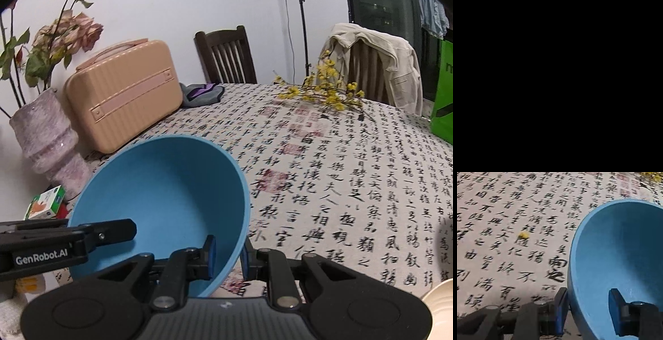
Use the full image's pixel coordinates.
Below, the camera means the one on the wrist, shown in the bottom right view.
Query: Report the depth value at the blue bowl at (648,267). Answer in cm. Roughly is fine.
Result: I'd say 21 centimeters.
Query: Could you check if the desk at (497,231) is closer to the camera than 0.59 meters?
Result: Yes
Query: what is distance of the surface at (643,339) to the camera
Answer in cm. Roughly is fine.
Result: 7 centimeters, roughly.
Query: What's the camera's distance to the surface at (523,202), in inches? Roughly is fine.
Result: Roughly 16 inches.
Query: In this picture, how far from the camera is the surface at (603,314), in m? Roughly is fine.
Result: Maybe 0.18 meters.
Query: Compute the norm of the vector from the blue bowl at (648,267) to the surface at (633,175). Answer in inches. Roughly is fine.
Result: It comes to 19 inches.
